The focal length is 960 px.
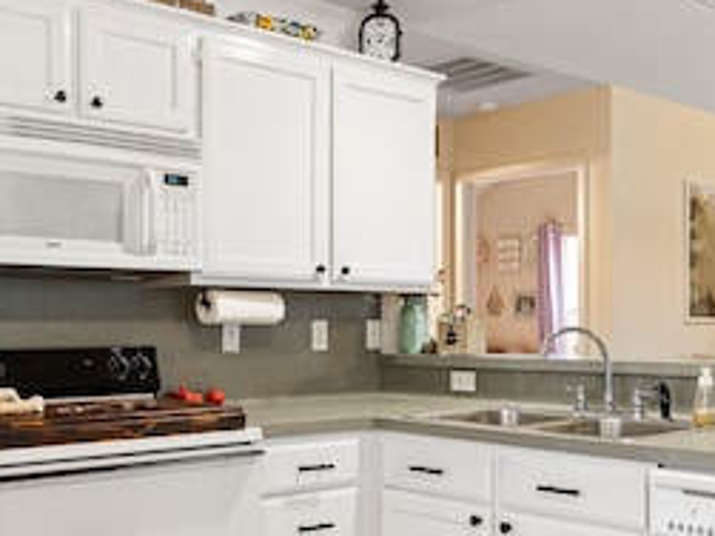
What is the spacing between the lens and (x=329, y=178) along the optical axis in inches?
132

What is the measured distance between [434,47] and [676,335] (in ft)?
8.05

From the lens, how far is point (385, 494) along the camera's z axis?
115 inches

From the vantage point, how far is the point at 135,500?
2.37 m

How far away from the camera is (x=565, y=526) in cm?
241

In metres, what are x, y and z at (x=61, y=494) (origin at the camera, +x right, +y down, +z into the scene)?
(-0.70, 0.54, 2.25)

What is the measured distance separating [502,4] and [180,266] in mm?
2317

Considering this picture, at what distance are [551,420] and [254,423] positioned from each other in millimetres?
1007

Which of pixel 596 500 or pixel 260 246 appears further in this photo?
pixel 260 246

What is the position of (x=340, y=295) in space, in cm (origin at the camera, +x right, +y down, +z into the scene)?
(-7, 11, 379)

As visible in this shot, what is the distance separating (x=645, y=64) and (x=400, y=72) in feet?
7.82

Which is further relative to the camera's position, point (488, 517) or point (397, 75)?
point (397, 75)

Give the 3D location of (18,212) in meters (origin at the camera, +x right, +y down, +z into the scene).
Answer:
(-0.92, -0.15, 2.64)

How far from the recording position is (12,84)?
2614 millimetres

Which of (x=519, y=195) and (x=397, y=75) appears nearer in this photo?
(x=397, y=75)

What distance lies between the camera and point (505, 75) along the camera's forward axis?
552 cm

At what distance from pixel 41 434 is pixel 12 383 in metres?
0.59

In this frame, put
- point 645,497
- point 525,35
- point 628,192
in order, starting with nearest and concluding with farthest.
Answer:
point 645,497, point 525,35, point 628,192

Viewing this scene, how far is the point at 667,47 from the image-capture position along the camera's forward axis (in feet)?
17.4

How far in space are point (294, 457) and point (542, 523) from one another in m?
0.76

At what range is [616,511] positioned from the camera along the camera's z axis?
7.58 feet

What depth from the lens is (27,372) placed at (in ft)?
9.27

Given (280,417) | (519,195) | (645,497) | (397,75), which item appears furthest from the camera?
(519,195)
